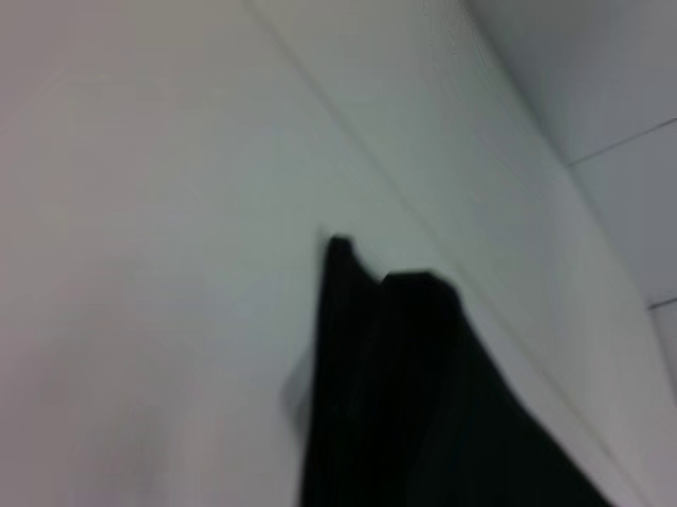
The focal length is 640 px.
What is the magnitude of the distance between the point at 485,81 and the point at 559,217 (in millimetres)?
214

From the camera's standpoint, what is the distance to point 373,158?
17.04 inches

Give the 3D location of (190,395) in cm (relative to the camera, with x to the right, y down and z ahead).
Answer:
(-4.8, 4.7, 22.1)

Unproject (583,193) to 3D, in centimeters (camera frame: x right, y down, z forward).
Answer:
(41.4, -10.5, 106.8)

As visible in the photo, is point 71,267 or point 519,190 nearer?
point 71,267

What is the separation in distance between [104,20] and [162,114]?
0.042 metres

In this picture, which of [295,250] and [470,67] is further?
[470,67]

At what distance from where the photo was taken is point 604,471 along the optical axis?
0.611 m

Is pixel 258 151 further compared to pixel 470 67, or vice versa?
pixel 470 67

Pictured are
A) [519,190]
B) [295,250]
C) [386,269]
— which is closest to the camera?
[295,250]

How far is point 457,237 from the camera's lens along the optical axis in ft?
1.691

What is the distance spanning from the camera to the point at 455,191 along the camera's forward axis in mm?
556

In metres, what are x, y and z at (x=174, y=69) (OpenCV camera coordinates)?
(-0.069, -0.082, 0.283)

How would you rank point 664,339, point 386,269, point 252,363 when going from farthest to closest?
point 664,339
point 386,269
point 252,363

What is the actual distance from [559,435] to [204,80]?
411 millimetres

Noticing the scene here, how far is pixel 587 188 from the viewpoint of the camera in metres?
1.059

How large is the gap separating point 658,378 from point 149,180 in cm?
103.6

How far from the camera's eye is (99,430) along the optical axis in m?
0.187

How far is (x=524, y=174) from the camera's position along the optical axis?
32.19 inches

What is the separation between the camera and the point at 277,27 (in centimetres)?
38.7

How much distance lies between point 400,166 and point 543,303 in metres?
0.272

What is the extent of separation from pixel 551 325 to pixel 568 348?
4.0cm

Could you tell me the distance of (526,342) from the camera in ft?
1.831
